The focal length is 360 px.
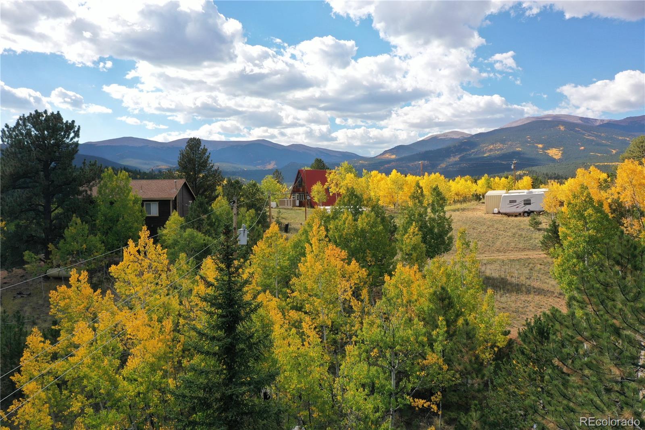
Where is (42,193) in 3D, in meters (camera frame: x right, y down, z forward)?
(-24.18, -1.86, 31.44)

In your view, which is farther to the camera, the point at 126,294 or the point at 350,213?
the point at 350,213

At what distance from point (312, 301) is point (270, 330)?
7.43 m

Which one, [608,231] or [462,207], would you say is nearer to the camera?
[608,231]

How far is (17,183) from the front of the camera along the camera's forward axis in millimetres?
31438

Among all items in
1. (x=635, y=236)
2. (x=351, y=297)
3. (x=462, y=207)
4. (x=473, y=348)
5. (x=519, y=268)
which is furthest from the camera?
(x=462, y=207)

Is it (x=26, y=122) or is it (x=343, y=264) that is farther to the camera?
(x=26, y=122)

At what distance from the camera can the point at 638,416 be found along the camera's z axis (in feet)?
27.4

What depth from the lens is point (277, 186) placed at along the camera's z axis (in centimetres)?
7475

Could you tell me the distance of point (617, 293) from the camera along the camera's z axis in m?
10.5

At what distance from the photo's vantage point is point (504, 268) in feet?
142

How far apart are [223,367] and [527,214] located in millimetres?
64927

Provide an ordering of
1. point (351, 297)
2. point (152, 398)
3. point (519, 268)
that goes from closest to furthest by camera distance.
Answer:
point (152, 398) → point (351, 297) → point (519, 268)

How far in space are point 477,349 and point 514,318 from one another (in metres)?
15.8

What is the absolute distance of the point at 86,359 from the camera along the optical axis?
14.9m

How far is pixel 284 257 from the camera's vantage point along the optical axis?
2855 cm

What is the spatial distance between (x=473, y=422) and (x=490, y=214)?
187ft

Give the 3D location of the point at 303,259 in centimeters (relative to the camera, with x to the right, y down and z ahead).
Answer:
(-137, 316, 2606)

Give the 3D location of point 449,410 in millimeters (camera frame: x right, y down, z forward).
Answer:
(7200, 11115, 20703)

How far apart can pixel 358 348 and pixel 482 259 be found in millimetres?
33737

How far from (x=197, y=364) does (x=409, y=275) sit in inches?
573

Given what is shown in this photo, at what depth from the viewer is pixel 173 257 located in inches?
1226

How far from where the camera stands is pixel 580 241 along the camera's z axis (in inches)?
995
